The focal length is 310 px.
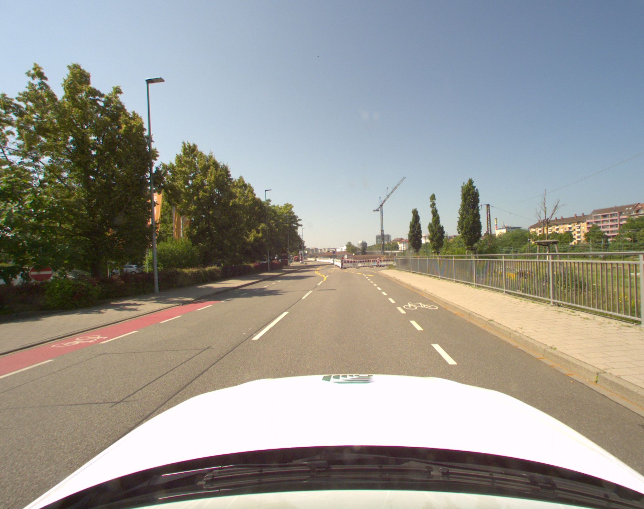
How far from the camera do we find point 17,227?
10951 mm

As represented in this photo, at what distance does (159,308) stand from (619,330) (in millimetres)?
12757

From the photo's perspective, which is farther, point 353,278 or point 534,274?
point 353,278

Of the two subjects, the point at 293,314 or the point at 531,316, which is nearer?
the point at 531,316

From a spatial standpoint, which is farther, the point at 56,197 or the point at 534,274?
the point at 56,197

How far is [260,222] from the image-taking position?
3914 cm

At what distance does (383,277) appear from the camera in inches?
895

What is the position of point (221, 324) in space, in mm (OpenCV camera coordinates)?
(-2469, 1711, 7957)

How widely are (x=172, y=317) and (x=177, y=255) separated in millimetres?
13762

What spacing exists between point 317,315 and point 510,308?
4852mm

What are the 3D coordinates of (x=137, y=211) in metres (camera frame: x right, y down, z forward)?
(-9.12, -2.10, 16.23)

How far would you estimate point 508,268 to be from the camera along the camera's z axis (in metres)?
9.62

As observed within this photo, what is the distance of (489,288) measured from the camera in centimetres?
1178

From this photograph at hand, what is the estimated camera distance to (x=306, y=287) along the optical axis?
1669 cm

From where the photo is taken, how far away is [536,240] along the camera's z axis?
10.5m

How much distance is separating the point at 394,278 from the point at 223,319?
43.7ft

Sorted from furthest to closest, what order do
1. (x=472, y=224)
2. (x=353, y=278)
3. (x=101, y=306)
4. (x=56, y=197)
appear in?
(x=353, y=278), (x=472, y=224), (x=56, y=197), (x=101, y=306)

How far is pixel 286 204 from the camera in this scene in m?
69.8

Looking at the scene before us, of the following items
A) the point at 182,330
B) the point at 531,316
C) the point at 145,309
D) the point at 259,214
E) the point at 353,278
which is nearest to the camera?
the point at 531,316

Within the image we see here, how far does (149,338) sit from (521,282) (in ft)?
32.2

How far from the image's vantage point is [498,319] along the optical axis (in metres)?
6.38

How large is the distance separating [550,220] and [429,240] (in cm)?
1411

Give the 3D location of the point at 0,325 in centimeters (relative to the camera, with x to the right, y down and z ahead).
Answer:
(-879, 192, 921)
